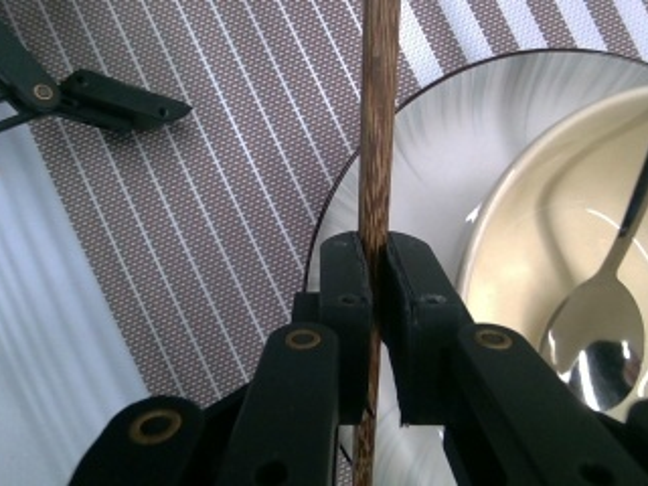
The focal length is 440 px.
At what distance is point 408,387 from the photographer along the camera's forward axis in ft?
0.251

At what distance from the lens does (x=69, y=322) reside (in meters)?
0.178

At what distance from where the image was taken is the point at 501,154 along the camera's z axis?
17.1 centimetres

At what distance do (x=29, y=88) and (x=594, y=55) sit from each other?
7.19 inches

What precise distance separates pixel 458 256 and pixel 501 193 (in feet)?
0.224

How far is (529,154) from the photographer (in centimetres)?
10.4

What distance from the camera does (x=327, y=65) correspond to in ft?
0.596

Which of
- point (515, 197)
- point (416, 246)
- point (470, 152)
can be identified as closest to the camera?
point (416, 246)

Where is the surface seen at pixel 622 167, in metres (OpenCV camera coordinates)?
(0.097, -0.025, 0.140)

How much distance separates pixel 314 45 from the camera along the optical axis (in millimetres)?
182

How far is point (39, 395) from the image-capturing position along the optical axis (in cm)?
17.7

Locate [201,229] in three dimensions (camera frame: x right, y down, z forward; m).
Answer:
(-0.049, -0.005, 0.179)

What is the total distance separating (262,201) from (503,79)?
0.101m

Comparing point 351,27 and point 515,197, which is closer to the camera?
point 515,197

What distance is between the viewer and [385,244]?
9.8 centimetres

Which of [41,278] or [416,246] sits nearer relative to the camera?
[416,246]

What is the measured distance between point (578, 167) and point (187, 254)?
0.479 ft
